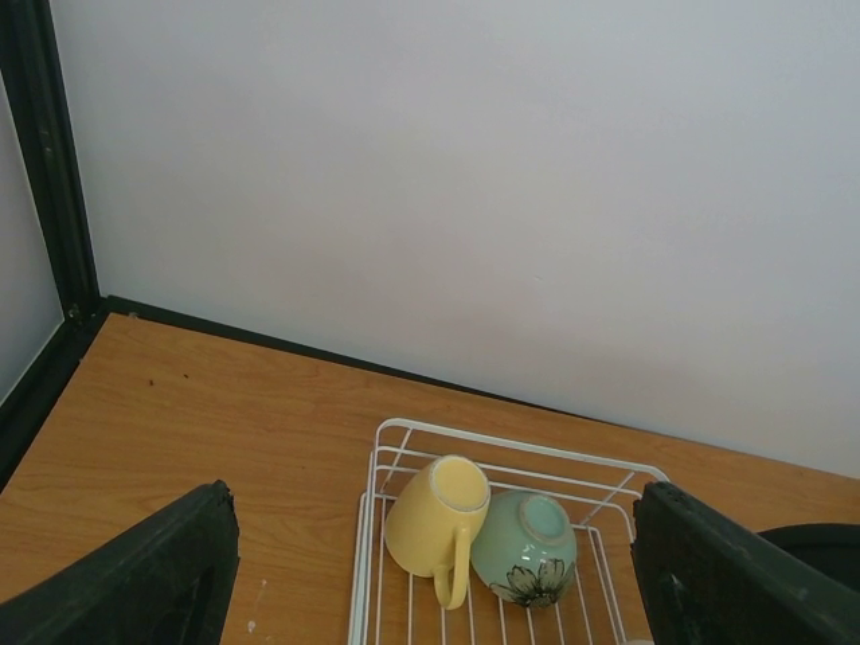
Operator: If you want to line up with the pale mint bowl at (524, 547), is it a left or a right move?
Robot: right
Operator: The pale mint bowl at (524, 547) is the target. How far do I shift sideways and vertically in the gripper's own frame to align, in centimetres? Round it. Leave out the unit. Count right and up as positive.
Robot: (9, -32)
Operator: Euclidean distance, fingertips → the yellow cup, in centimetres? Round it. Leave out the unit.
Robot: 37
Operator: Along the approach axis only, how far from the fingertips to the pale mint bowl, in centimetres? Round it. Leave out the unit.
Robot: 29
